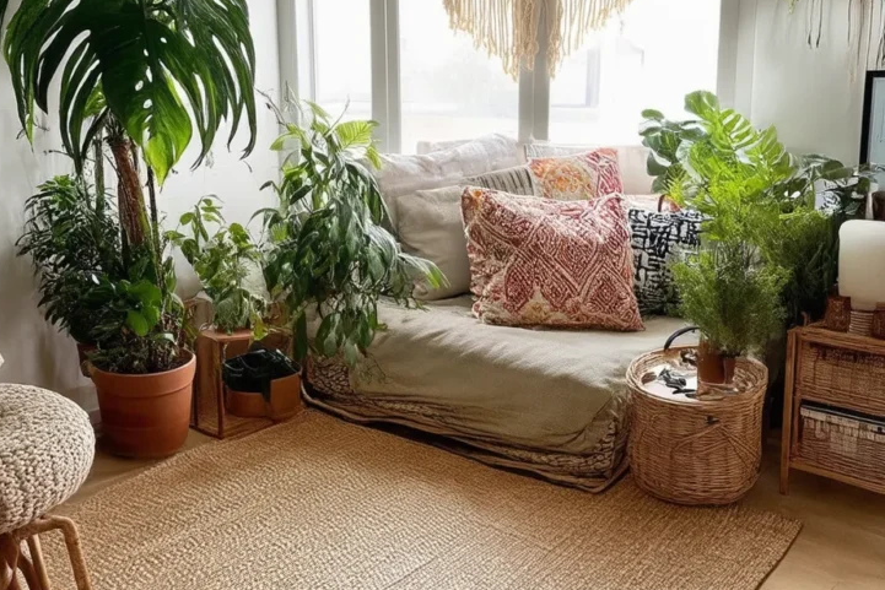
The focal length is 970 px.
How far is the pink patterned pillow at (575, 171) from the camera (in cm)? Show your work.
Endpoints: (534, 182), (619, 169)
Actual size ≈ 27.9 cm
Size in pixels = √((619 - 534)² + (182 - 169)²) = 86 px
Distance = focal length · actual size / size in pixels = 970 · 27.9 / 86 = 314.7 cm
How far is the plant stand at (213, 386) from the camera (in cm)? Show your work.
Endpoints: (230, 333), (230, 438)
Actual size ≈ 32.8 cm
Size in pixels = 438 - 333 = 105 px
Distance = focal length · actual size / size in pixels = 970 · 32.8 / 105 = 303.0 cm
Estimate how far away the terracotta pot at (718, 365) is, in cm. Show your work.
Endpoints: (707, 340), (707, 384)
Actual size ≈ 10.7 cm
Size in pixels = 384 - 340 = 44 px
Distance = focal length · actual size / size in pixels = 970 · 10.7 / 44 = 235.9 cm
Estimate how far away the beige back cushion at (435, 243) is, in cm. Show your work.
Endpoints: (430, 188), (438, 300)
Actual size ≈ 36.2 cm
Size in pixels = √((438 - 430)² + (300 - 188)²) = 112 px
Distance = focal length · actual size / size in pixels = 970 · 36.2 / 112 = 313.5 cm
